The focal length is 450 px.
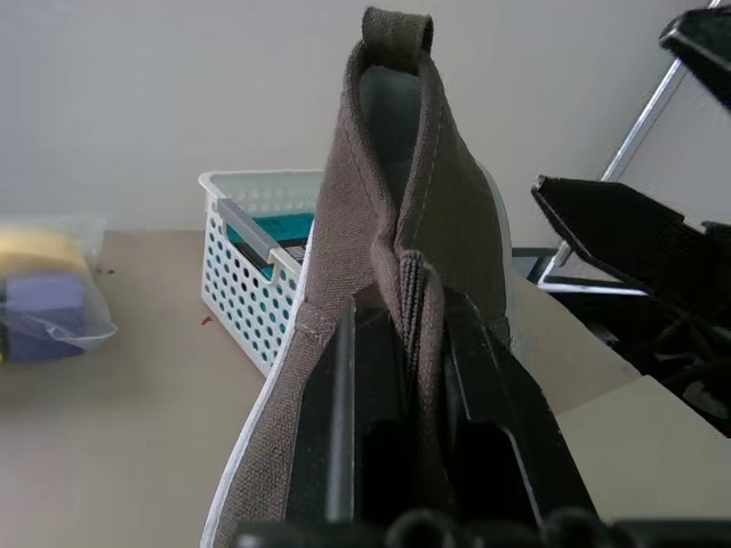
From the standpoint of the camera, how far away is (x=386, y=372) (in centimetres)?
6.6

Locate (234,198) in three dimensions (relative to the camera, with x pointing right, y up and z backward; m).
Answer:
(-0.116, 0.069, -0.400)

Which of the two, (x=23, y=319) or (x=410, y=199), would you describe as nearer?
(x=410, y=199)

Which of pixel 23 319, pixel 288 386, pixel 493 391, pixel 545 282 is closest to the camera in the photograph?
pixel 493 391

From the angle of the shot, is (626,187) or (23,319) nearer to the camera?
(626,187)

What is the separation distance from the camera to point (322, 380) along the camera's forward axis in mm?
67

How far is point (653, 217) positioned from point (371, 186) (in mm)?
112

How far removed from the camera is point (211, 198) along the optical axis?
362 millimetres

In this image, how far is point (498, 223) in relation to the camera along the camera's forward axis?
0.139 metres

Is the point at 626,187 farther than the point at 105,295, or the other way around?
the point at 105,295

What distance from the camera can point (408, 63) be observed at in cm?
11.6

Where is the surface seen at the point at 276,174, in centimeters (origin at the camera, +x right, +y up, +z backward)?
(-8.2, 9.4, -41.6)

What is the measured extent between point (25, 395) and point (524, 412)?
37.0cm

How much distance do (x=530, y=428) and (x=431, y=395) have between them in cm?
1.5

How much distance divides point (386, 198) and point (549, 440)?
0.199 ft

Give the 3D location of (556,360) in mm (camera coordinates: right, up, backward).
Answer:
(230, -103, -540)

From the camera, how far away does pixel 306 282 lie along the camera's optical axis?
115 millimetres

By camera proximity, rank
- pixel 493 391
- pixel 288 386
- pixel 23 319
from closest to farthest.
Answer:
pixel 493 391 < pixel 288 386 < pixel 23 319

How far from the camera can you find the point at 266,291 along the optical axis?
1.147 ft

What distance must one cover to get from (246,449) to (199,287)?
388 millimetres

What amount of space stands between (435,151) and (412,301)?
0.051 meters

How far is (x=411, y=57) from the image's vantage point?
0.115 m

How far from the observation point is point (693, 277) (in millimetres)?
153
